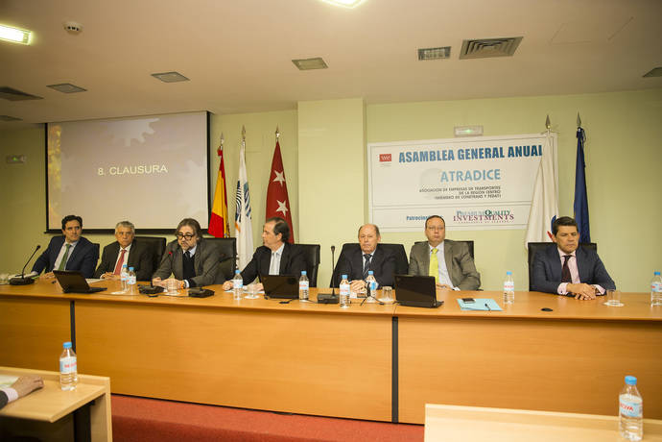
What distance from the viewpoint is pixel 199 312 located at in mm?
2607

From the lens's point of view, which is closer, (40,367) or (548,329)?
(548,329)

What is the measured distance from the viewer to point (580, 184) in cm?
439

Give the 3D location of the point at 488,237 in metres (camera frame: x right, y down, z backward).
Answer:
(1.87, 0.20, -4.72)

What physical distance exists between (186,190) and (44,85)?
1864 mm

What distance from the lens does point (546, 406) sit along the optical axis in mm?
2162

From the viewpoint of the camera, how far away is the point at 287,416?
2.43 metres

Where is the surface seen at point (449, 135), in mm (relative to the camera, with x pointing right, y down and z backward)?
(1423, -1019, -4777)

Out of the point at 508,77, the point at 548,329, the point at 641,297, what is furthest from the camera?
the point at 508,77

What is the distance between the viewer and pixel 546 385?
216cm

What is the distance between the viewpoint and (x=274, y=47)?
331cm

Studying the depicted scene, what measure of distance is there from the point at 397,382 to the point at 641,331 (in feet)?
4.33

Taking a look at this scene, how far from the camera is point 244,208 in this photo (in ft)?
16.6

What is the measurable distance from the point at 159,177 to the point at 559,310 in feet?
16.1

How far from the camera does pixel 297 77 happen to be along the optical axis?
13.0 feet

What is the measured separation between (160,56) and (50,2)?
0.92 m

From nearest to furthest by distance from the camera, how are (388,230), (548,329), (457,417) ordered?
(457,417) → (548,329) → (388,230)

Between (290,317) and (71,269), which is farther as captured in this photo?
(71,269)

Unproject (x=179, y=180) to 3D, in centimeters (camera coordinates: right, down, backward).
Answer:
(-202, -55, -532)

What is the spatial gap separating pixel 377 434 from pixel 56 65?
4.09m

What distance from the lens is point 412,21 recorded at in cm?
289

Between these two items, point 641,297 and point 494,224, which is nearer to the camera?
point 641,297

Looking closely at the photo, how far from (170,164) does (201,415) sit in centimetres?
374
